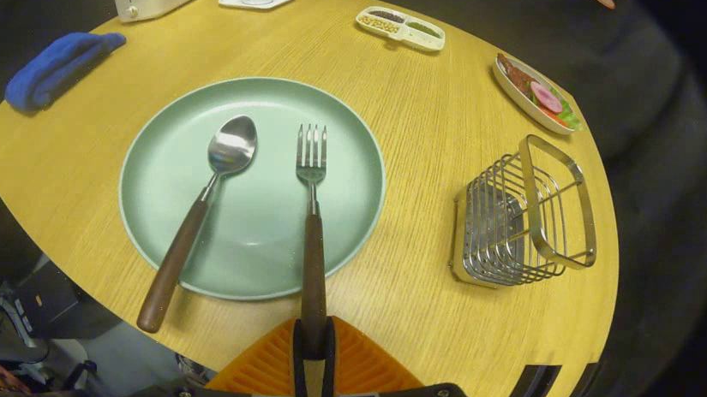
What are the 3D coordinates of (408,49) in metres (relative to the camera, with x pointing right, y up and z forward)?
(0.101, 0.283, 0.400)

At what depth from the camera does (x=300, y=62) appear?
1.038 feet

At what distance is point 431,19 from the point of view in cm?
54.6

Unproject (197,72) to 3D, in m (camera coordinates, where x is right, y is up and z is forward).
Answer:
(-0.183, 0.184, 0.275)

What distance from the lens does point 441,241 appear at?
23.4 centimetres

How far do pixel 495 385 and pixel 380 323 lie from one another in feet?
0.491

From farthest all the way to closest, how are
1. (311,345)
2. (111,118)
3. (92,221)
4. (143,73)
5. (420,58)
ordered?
1. (420,58)
2. (143,73)
3. (111,118)
4. (92,221)
5. (311,345)

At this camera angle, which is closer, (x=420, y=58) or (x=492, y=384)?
(x=492, y=384)

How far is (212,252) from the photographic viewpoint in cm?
18.0

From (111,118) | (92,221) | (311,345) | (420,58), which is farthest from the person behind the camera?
(420,58)

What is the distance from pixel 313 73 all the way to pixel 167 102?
0.575 ft

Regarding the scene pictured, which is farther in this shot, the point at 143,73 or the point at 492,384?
the point at 143,73

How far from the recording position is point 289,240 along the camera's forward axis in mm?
200

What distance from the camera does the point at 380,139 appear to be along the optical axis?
27.4cm

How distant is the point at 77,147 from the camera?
0.189 meters

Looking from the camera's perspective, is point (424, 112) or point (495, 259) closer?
point (495, 259)

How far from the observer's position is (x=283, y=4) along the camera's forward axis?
1.413 feet

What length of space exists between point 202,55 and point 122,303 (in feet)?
1.168

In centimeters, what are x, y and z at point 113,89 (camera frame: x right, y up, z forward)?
(-30.0, 17.3, 23.7)

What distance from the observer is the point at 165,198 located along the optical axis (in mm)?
188

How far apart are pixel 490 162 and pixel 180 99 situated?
0.333 metres

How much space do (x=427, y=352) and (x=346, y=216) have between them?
0.141 m

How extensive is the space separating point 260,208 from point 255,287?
7.2 centimetres
